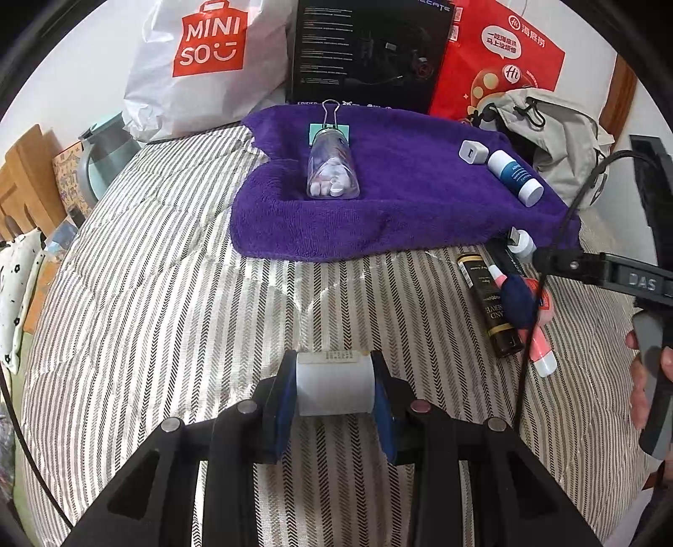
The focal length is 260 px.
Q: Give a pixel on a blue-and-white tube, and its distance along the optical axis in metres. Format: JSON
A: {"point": [515, 178], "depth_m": 0.228}
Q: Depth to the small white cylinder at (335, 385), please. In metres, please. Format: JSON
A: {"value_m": 0.097}
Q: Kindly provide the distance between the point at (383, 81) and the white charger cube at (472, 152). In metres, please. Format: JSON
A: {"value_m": 0.164}
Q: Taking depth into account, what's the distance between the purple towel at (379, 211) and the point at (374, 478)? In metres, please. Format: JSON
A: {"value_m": 0.142}
